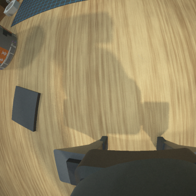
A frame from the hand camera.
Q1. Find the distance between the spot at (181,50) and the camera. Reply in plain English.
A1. It's 11.9 cm away.

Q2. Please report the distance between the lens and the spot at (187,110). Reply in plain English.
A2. Depth: 11.5 cm.

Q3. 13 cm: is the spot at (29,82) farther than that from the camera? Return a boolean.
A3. true

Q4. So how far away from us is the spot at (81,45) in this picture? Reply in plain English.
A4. The depth is 14.9 cm.

